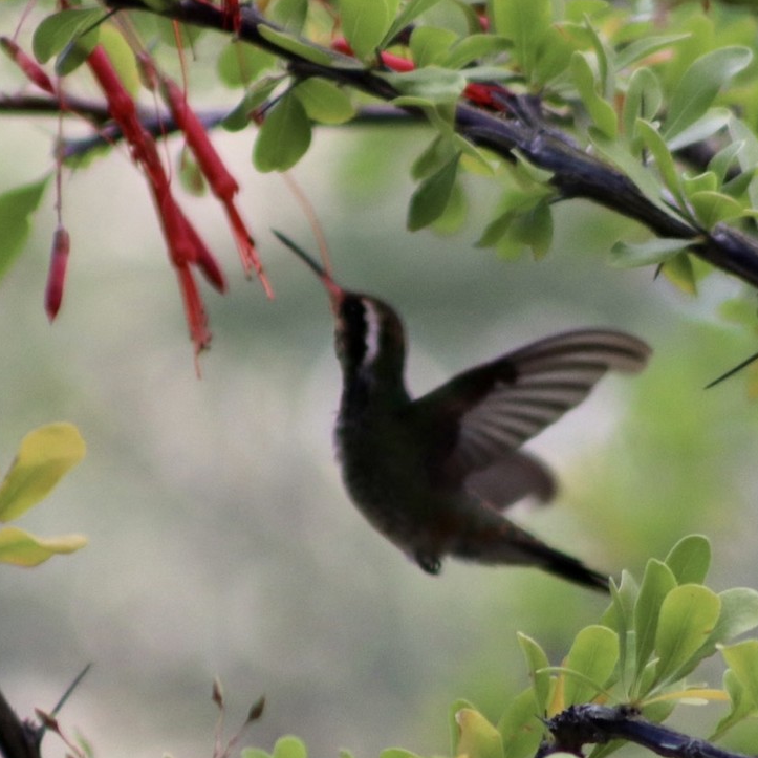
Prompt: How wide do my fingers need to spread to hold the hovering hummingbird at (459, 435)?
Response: 5cm

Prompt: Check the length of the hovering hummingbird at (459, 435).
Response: 9cm

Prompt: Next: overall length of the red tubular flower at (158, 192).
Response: 5cm

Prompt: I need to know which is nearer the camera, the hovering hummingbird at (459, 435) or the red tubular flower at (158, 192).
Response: the red tubular flower

